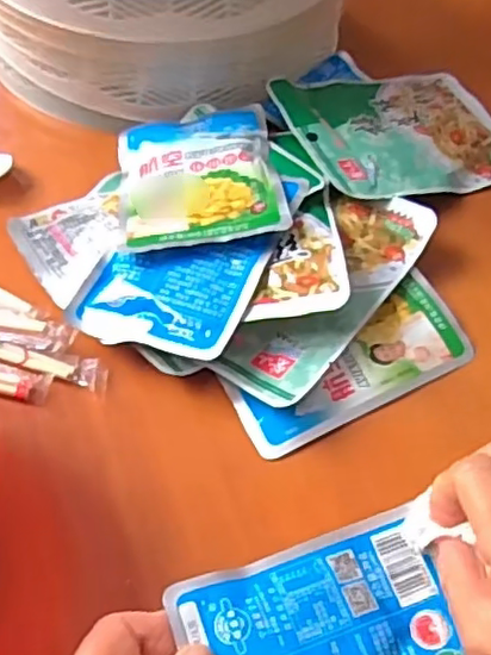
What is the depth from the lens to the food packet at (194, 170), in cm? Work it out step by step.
Opposite edges: (119, 210), (281, 181)
Actual size parallel to the image plane ≈ 9.0 cm
Size in pixels = √((281 − 119)² + (210 − 181)²) = 165 px
Focal length ≈ 730 px
Distance from the camera = focal length × actual size / size in pixels = 730 × 9.0 / 165 = 39.8 cm
